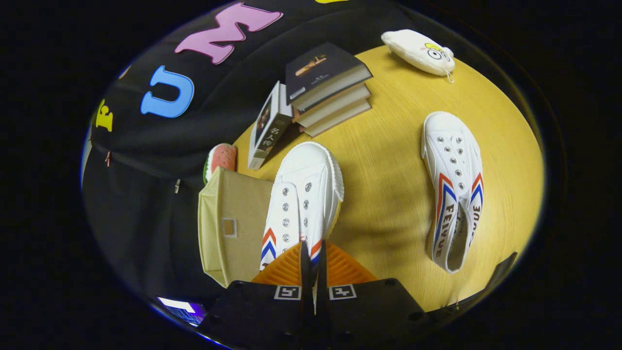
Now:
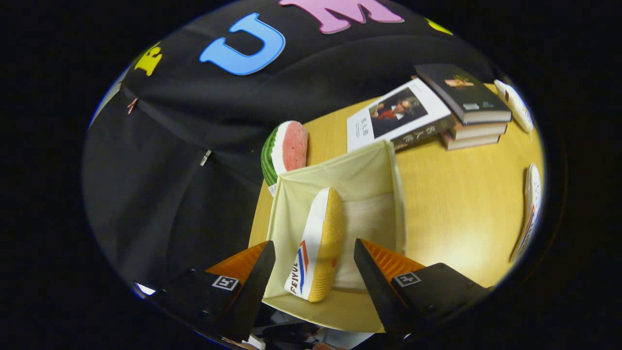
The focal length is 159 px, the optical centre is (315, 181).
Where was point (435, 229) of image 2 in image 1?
hidden
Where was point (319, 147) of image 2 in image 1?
[241, 159]
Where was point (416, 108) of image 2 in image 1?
[268, 115]
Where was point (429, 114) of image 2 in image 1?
[270, 118]
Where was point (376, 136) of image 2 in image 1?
[255, 146]
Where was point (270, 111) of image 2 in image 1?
[208, 137]
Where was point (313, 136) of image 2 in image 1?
[239, 151]
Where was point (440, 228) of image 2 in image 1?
hidden
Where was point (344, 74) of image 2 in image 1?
[247, 92]
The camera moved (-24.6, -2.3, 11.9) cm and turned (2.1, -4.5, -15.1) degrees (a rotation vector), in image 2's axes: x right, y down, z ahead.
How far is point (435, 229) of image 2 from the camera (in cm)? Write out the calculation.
Match in image 1: hidden, so can't triangulate
Depth ≈ 23.2 cm
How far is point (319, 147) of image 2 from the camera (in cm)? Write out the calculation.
Match in image 1: (241, 159)
Lens distortion: too large to triangulate
Depth ≈ 54.6 cm
